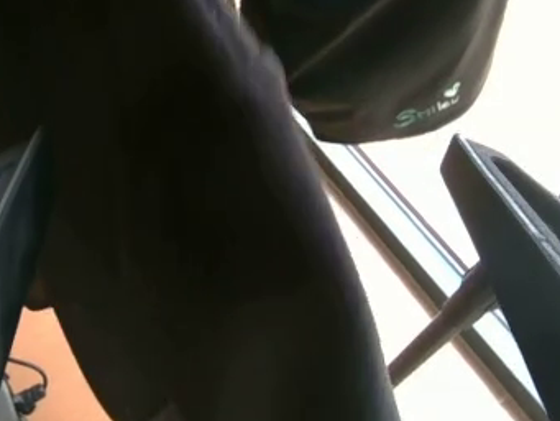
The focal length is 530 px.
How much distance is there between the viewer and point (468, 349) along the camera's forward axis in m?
1.191

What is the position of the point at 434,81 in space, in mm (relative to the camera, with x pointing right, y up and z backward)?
(154, 131, -552)

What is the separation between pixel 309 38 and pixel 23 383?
29.75 inches

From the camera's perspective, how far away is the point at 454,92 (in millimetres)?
572

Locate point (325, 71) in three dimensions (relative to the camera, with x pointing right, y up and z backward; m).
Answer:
(0.046, 0.144, -0.550)

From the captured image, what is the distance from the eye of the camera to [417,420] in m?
1.099

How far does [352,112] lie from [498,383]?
0.817 metres

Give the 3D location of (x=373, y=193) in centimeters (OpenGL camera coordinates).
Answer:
(22.8, 4.4, -135.7)

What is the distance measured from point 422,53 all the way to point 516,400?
0.892 meters

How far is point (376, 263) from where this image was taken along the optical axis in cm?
127.3

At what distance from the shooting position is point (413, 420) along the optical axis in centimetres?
109.2

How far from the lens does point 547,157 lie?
1.116 m

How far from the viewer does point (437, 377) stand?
3.776 ft

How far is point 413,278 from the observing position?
1.263 meters

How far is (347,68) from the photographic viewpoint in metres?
0.541
